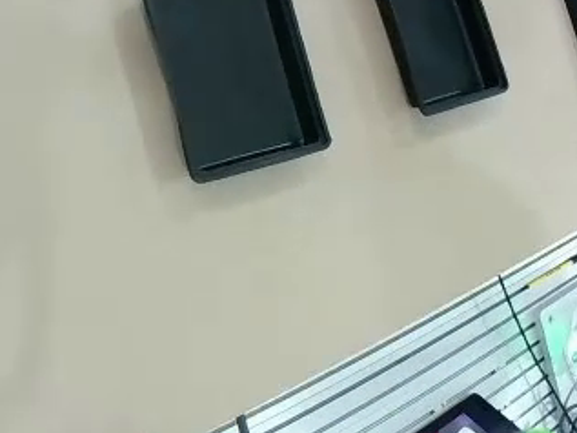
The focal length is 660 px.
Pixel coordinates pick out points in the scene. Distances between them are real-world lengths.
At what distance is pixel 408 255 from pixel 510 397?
352mm

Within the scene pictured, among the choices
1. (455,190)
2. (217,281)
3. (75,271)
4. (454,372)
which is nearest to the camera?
(75,271)

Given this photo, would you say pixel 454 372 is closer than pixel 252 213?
No

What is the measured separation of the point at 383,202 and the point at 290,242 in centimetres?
12.5

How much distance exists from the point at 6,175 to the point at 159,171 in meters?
0.133

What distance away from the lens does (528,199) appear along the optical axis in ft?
2.696

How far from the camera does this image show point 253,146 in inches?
23.25

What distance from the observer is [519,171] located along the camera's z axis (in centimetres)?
81.9

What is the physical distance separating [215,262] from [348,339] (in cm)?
16.3

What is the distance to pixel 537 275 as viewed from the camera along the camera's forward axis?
92.5cm

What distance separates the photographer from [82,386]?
0.508m

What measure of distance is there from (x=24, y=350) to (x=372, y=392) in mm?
446

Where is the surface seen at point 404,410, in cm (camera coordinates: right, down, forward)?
(14.7, 24.6, 80.2)

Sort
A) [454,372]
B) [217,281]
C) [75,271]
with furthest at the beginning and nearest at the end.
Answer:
[454,372] > [217,281] > [75,271]

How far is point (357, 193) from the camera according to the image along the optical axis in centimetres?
67.7

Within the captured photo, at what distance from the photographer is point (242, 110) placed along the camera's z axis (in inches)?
23.22

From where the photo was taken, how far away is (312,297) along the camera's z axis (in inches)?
24.94

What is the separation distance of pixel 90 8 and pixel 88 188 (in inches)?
6.35

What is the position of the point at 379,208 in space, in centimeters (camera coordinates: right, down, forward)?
(9.6, -0.9, 69.0)

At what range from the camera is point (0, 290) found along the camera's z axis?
48.4cm

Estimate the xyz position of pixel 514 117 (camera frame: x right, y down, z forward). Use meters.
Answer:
(0.293, -0.132, 0.821)

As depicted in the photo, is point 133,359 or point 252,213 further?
point 252,213
